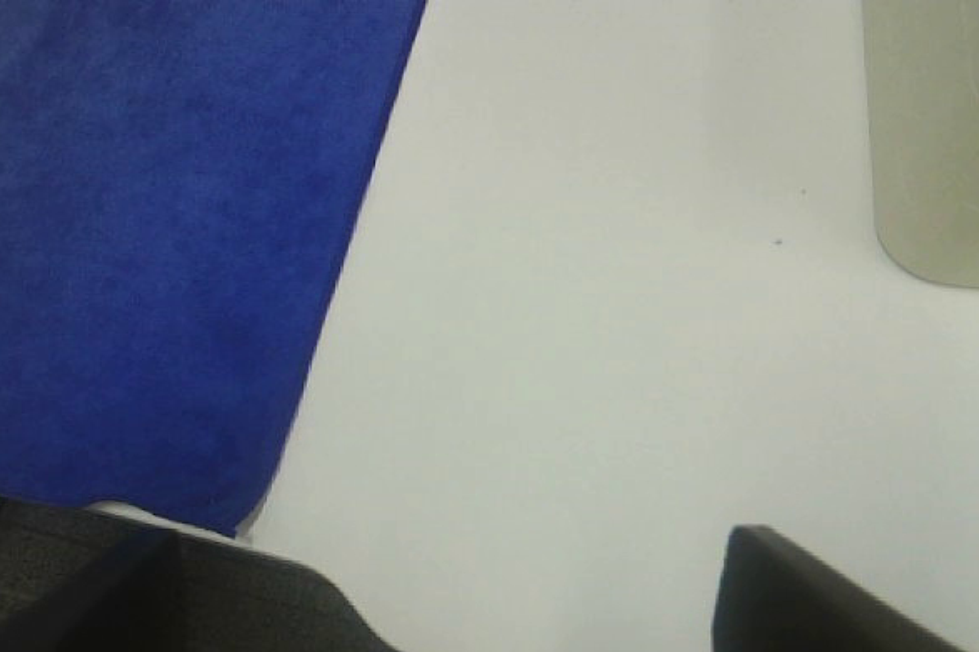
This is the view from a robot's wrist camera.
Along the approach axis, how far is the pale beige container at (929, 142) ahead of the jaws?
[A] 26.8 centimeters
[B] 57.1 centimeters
A
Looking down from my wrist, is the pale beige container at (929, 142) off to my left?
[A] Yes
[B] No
B
